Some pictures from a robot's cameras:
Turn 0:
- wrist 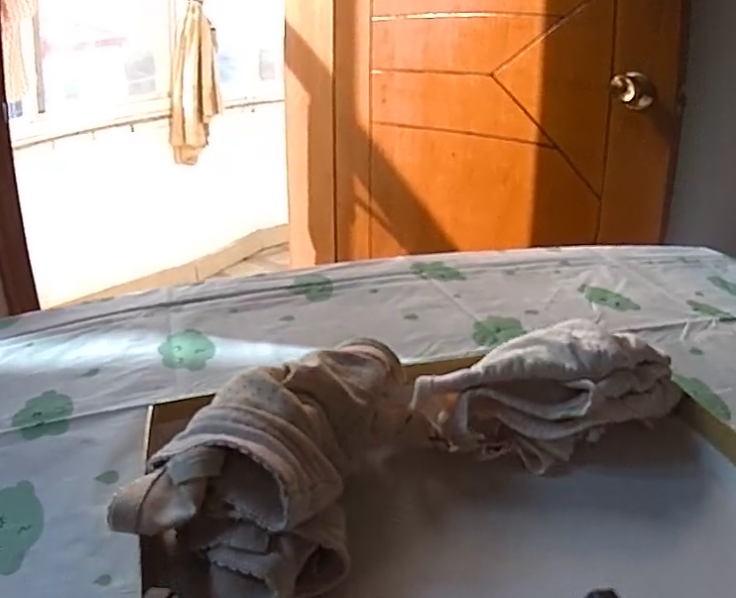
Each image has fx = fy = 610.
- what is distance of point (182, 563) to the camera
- 23.9 centimetres
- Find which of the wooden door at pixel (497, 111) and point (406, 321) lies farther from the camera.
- The wooden door at pixel (497, 111)
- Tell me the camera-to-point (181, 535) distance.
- 23.8 centimetres
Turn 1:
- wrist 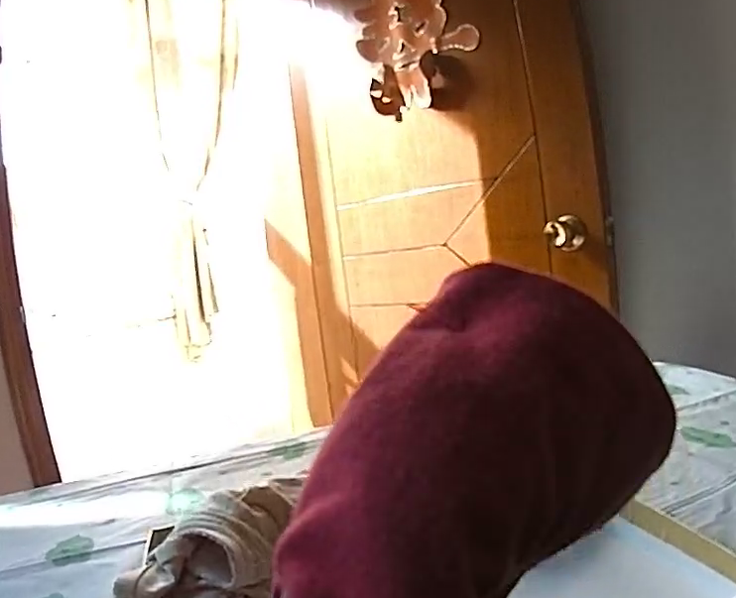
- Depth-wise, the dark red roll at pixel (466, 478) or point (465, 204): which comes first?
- The dark red roll at pixel (466, 478)
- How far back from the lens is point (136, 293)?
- 283.1 centimetres
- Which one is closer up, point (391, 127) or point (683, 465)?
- Point (683, 465)
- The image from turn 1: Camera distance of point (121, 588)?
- 28.5 centimetres
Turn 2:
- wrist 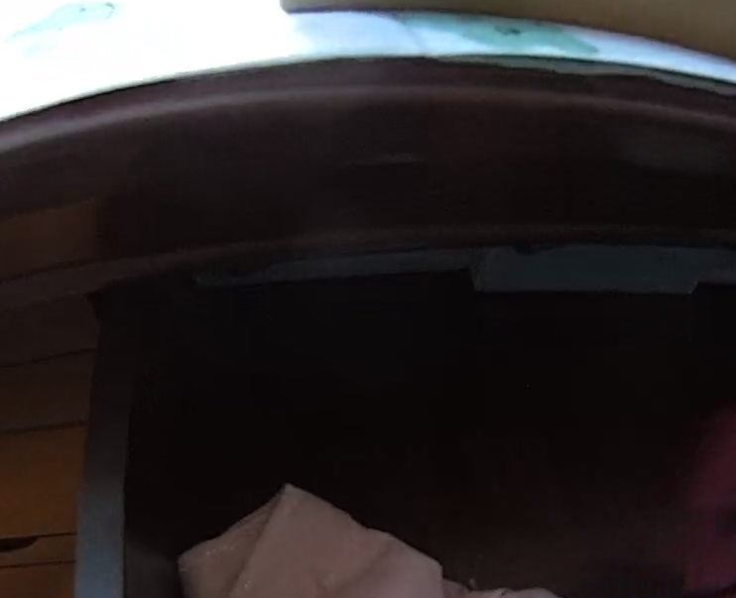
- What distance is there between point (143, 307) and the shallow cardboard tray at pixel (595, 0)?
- 15.7 centimetres
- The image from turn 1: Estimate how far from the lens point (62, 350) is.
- 253.2 centimetres
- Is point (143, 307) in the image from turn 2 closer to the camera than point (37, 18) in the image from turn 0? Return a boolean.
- True
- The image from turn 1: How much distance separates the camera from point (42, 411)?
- 109.5 centimetres
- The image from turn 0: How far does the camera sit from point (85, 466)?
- 31.0 centimetres
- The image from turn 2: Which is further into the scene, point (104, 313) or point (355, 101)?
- Point (104, 313)
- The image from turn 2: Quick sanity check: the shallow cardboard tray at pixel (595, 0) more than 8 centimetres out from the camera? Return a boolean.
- True
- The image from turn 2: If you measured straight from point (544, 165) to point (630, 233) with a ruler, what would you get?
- 4.4 centimetres
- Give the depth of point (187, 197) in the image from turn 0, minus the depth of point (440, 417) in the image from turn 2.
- 252.6 centimetres
